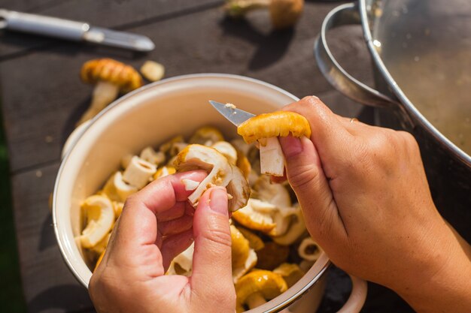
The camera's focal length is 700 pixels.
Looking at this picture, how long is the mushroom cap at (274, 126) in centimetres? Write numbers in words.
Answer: Five centimetres
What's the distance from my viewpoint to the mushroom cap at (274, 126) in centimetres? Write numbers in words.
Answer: Forty-four centimetres
